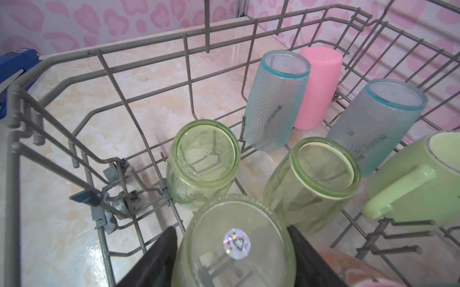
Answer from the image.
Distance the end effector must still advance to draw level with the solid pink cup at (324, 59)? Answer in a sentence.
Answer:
The gripper's remaining advance to be level with the solid pink cup is 18.8 cm.
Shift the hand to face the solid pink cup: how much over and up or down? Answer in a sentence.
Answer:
Pointing the fingers straight at the solid pink cup calls for a shift of 13.8 cm right and 8.7 cm up.
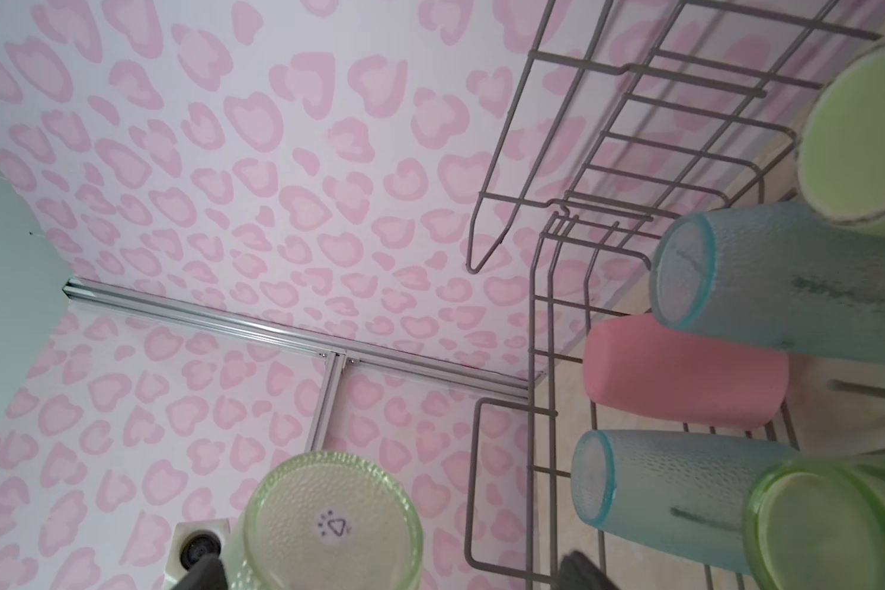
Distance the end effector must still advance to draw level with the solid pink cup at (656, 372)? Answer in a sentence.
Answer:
The gripper's remaining advance to be level with the solid pink cup at (656, 372) is 16.7 cm.
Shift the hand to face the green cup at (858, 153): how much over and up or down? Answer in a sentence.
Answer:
Pointing the fingers straight at the green cup at (858, 153) calls for a shift of 17.5 cm right and 8.3 cm up.
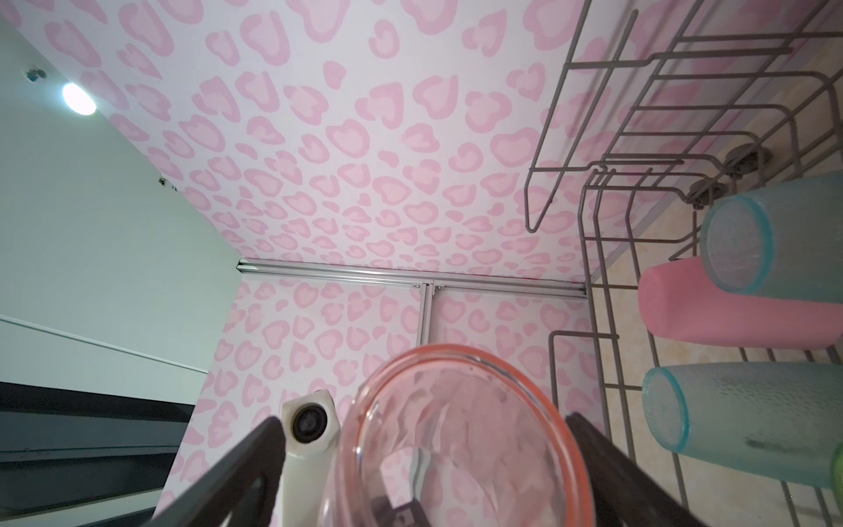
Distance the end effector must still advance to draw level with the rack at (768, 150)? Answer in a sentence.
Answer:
The gripper's remaining advance to be level with the rack is 24.9 cm.
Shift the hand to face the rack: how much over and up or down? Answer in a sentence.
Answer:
Pointing the fingers straight at the rack calls for a shift of 35.7 cm right and 5.1 cm up.
